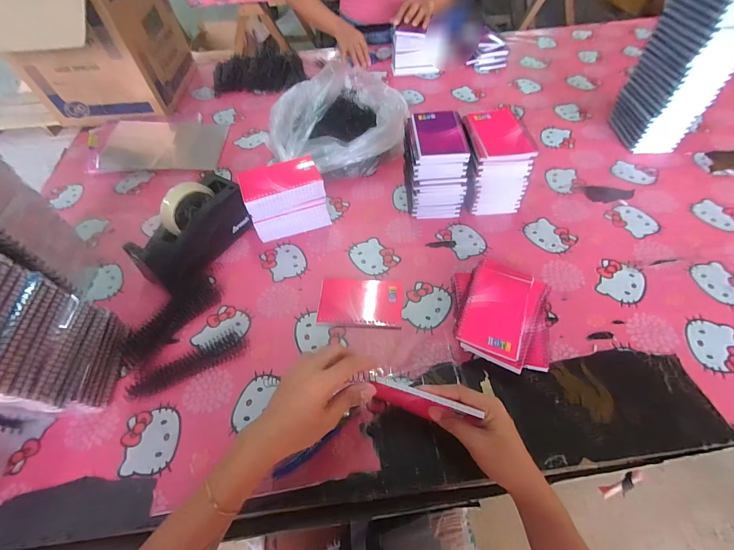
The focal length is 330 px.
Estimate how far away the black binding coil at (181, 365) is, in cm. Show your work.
Edge pixels: (127, 393), (246, 339)
Real span ≈ 18.5 cm
Span in pixels = √((246 − 127)² + (393 − 339)²) = 131 px
Distance = focal length × real span / span in pixels = 330 × 18.5 / 131 = 46.6 cm
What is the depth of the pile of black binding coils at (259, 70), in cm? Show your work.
Edge pixels: (215, 95), (298, 55)
Real span ≈ 25.8 cm
Span in pixels = √((298 − 215)² + (95 − 55)²) = 92 px
Distance = focal length × real span / span in pixels = 330 × 25.8 / 92 = 92.5 cm
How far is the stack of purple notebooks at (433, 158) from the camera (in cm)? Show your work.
Edge pixels: (437, 111), (437, 219)
Real span ≈ 19.7 cm
Span in pixels = 219 − 111 = 108 px
Distance = focal length × real span / span in pixels = 330 × 19.7 / 108 = 60.2 cm
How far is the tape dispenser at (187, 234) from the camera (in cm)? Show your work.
Edge pixels: (142, 273), (236, 184)
Real span ≈ 21.6 cm
Span in pixels = √((236 − 142)² + (273 − 184)²) = 129 px
Distance = focal length × real span / span in pixels = 330 × 21.6 / 129 = 55.3 cm
